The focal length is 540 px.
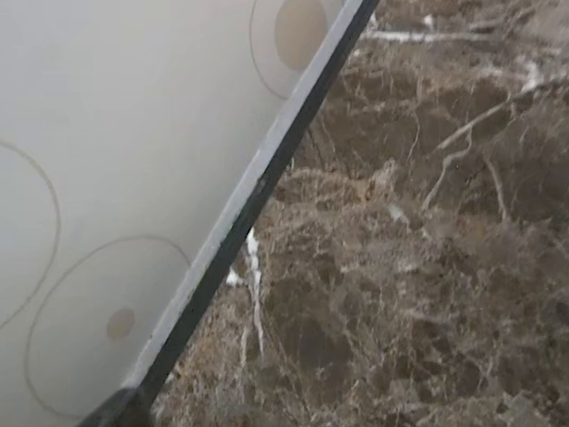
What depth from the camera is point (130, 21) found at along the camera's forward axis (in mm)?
324

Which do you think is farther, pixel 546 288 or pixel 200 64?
pixel 200 64

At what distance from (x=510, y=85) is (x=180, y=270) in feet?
0.81

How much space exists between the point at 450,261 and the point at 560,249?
0.05 m

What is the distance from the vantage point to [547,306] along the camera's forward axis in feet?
0.71

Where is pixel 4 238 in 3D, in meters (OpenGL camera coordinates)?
(-0.133, -0.007, -0.319)

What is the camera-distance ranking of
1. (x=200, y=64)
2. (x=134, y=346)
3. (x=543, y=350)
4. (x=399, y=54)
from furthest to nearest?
(x=134, y=346)
(x=200, y=64)
(x=399, y=54)
(x=543, y=350)

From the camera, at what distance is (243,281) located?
31.7 centimetres

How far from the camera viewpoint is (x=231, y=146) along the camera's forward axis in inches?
15.67

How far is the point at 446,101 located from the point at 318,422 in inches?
6.44

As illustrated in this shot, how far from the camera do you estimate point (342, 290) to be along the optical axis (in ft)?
0.92

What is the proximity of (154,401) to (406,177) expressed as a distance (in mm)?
166

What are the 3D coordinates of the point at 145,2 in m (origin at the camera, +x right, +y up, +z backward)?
(-0.077, 0.116, -0.327)

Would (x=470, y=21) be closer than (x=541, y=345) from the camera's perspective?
No

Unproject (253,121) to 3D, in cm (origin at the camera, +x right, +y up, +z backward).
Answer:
(-1.9, 6.5, -40.6)

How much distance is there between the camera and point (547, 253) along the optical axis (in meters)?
0.23

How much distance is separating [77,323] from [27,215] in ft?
0.23

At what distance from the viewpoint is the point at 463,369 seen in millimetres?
230

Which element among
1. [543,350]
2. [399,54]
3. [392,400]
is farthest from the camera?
[399,54]

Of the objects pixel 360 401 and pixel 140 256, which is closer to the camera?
pixel 360 401

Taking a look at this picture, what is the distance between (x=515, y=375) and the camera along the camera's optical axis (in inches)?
8.53

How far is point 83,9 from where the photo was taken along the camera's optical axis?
12.07 inches

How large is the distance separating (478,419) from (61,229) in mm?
238
